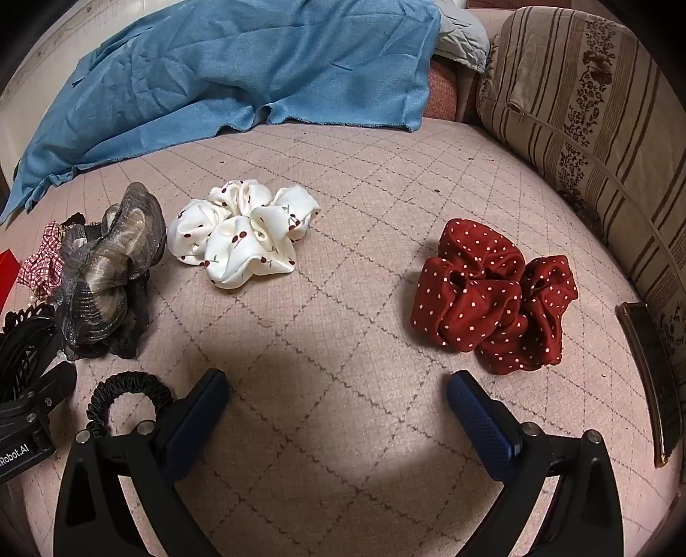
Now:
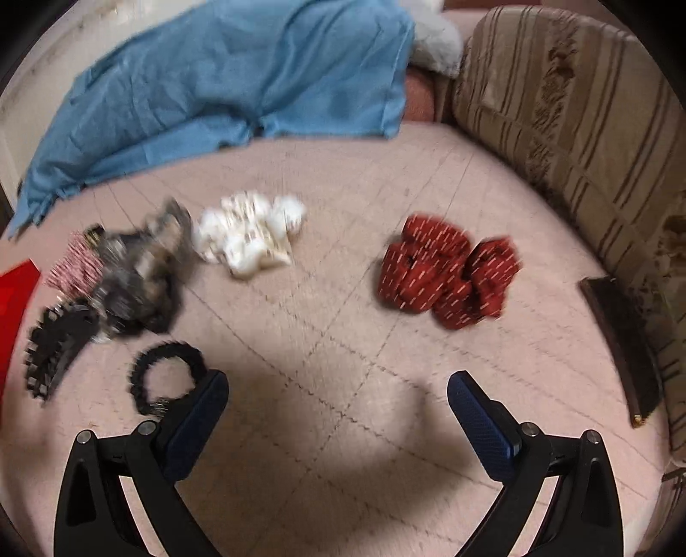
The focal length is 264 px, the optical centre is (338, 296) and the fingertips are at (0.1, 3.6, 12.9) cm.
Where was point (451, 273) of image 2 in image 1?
[508, 303]
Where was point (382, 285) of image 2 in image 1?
[418, 313]
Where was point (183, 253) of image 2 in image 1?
[147, 257]
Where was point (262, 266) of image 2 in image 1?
[255, 276]
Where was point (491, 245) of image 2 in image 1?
[550, 266]
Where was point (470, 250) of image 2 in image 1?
[523, 269]
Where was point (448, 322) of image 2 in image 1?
[498, 364]
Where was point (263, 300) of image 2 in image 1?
[255, 323]
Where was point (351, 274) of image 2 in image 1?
[372, 293]
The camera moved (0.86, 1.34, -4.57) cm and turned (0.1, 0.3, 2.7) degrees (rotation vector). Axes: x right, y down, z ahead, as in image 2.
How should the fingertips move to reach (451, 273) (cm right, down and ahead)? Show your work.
Match in image 1: (508, 303)
Lens distortion: too large to triangulate
Depth ≈ 14.8 cm
Right of the camera ≈ 6.8 cm
Down from the camera ≈ -1.3 cm
Offset = (right, down, depth) - fingertips = (6.8, -1.3, 14.8) - (0.1, 3.6, 12.9) = (6.7, -4.9, 1.9) cm
Between the fingers? no
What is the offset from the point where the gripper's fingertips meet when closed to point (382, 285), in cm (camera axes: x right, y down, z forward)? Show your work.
Match in image 1: (418, 313)
Lens distortion: small
Without the rotation = (418, 313) rotated by (-0.1, -0.3, -2.7) degrees = (417, 310)
Shift in x = 417 - 382 = 35 px
Pixels from centre = 417 - 338 = 79 px
Depth = (focal length · move right - pixels from centre · move ahead) / shift = (264 · 0.86 - 79 · (-4.57)) / 35 = (227.04 - (-361.03)) / 35 = 588.07 / 35 = 16.8 cm
Right of the camera = (x - centre x) · depth / focal length = (382 - 338) · 16.8 / 264 = 2.8 cm
Down from the camera = (y - centre y) · depth / focal length = (285 - 296) · 16.8 / 264 = -0.7 cm
Offset = (right, down, depth) - fingertips = (2.8, -0.7, 16.8) - (0.1, 3.6, 12.9) = (2.7, -4.3, 3.9) cm
Between the fingers? no
